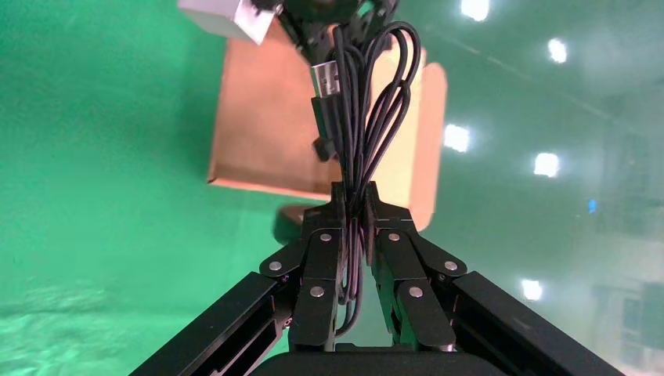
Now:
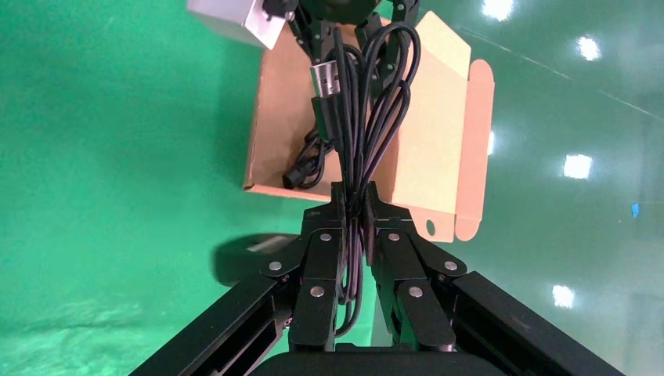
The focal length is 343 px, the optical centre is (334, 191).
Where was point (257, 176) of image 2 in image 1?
[219, 170]
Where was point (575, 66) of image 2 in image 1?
[540, 69]
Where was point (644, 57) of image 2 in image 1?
[608, 62]
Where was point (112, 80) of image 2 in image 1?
[75, 75]
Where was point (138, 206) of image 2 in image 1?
[103, 198]
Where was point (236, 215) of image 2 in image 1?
[200, 207]
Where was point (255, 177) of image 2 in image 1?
[218, 171]
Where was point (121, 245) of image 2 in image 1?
[85, 235]
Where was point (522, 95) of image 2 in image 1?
[487, 96]
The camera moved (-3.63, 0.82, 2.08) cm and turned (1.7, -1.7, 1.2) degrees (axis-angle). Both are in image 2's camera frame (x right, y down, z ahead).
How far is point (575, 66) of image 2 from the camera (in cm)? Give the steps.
Match in image 1: (540, 69)
Lens distortion: small
Without the rotation = (540, 69) rotated by (-1.7, 1.7, -1.2) degrees = (549, 74)
Disparity in x = 549 - 575 = -26 px
Pixels from centre = 549 - 334 = 215 px
Depth = (focal length × move right - pixels from centre × move ahead) / disparity = (343 × (-3.63) - 215 × 2.08) / (-26) = (-1245.09 - 447.2) / (-26) = -1692.29 / (-26) = 65.1 cm
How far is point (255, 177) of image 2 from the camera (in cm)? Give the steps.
Match in image 1: (218, 171)
Lens distortion: small
Without the rotation = (218, 171) rotated by (-1.7, 1.7, -1.2) degrees = (229, 184)
Disparity in x = 229 - 255 = -26 px
Pixels from centre = 229 - 334 = -105 px
Depth = (focal length × move right - pixels from centre × move ahead) / disparity = (343 × (-3.63) - (-105) × 2.08) / (-26) = (-1245.09 - (-218.4)) / (-26) = -1026.69 / (-26) = 39.5 cm
